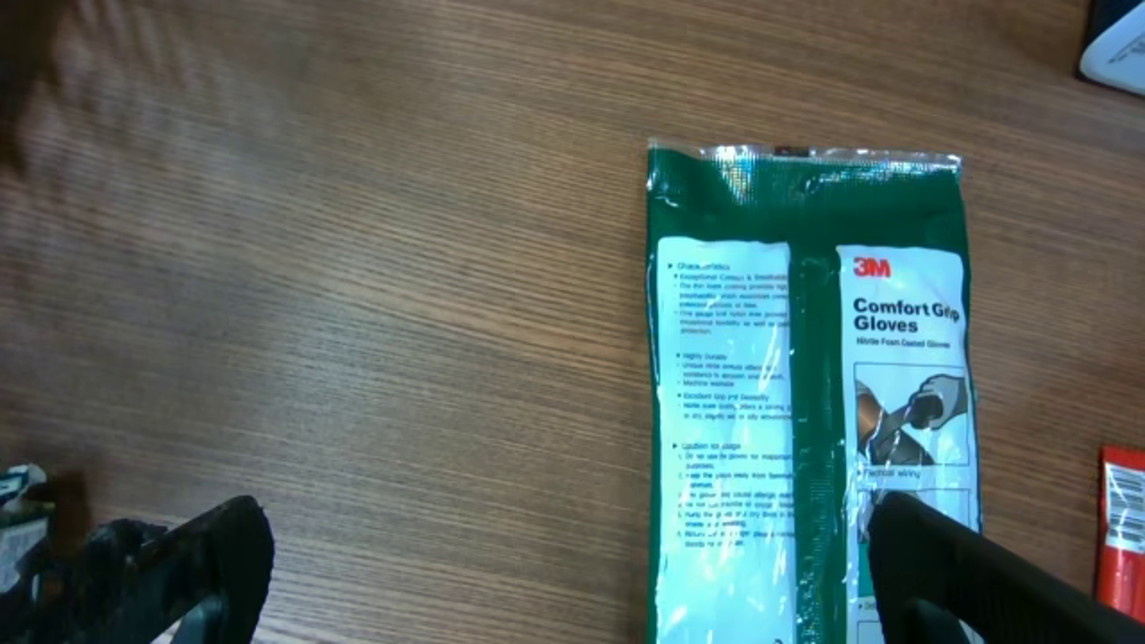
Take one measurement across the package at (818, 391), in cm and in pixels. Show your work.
Actual span: about 12.8 cm
Edge pixels: (654, 393), (972, 391)
Span in the image = sqrt((972 - 654)^2 + (393 - 391)^2) = 318 px
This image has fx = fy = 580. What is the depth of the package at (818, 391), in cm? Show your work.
Depth = focal length * actual span / span in the image = 580 * 12.8 / 318 = 23.3 cm
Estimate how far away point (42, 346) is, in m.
0.223
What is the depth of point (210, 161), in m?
0.236
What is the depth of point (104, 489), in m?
0.218
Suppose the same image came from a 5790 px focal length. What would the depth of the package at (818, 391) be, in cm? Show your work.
Depth = focal length * actual span / span in the image = 5790 * 12.8 / 318 = 233.1 cm
